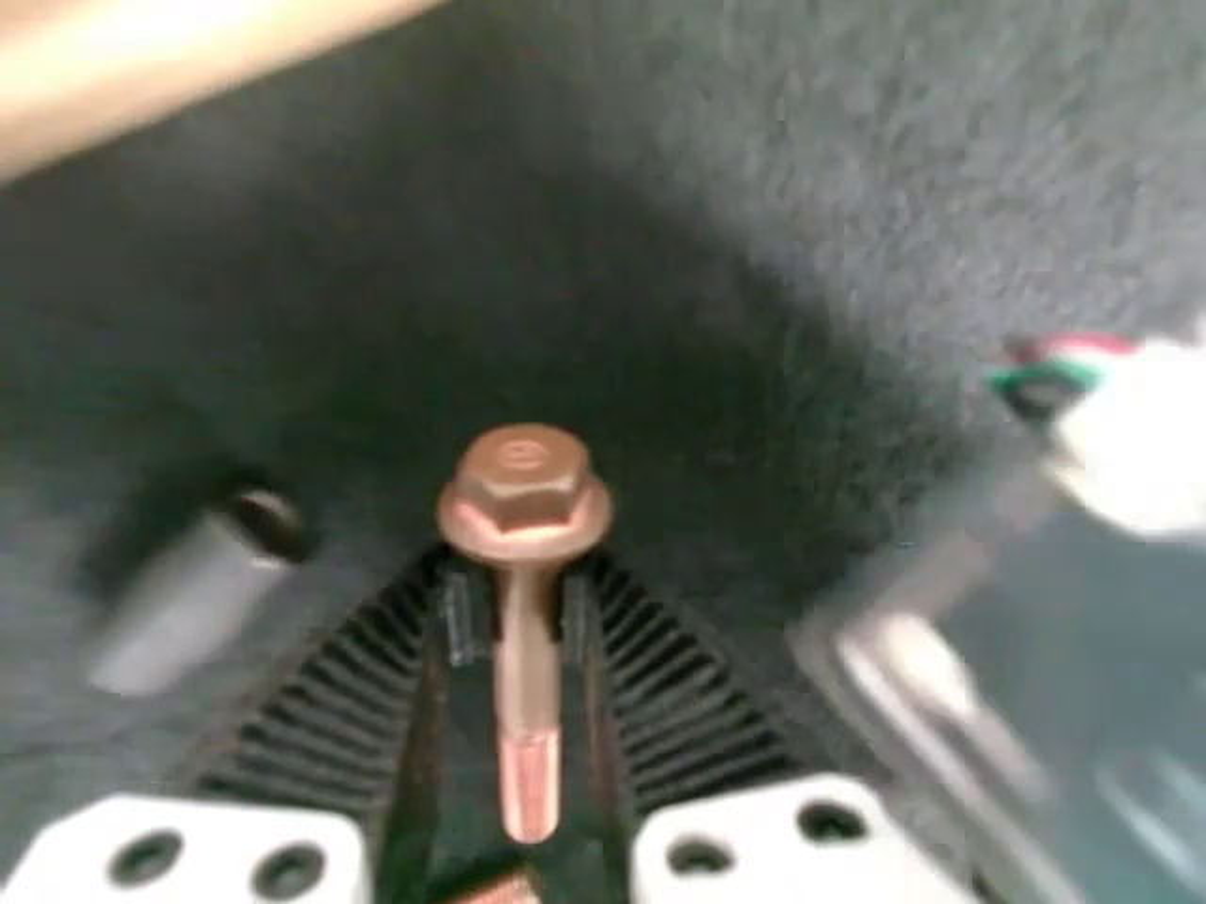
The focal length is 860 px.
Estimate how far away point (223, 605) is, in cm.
14.2
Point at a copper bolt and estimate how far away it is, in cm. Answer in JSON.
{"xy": [522, 498], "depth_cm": 10.9}
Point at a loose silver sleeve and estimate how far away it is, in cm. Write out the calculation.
Position in the image: (198, 590)
Opposite edges: (154, 556), (235, 637)
Size in the image = √((235 − 154)² + (637 − 556)²) = 115 px
Actual size ≈ 1.9 cm
Distance = focal length × actual size ÷ size in the image = 860 × 1.9 ÷ 115 = 14.2 cm
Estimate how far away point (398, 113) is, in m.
0.113
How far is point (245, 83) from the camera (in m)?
0.113
